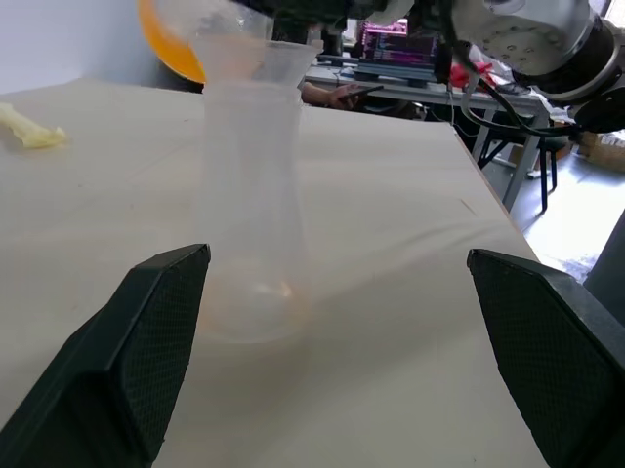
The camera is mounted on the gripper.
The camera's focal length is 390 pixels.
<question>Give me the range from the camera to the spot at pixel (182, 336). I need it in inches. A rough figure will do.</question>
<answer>3 in</answer>
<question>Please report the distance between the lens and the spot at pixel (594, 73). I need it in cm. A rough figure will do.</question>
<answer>28 cm</answer>
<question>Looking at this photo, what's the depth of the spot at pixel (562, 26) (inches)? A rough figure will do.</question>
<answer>10 in</answer>
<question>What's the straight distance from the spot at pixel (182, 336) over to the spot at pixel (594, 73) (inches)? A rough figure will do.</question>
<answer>13 in</answer>
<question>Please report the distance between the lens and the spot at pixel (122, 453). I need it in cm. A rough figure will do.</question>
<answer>6 cm</answer>
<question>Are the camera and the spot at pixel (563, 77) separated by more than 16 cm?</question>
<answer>yes</answer>
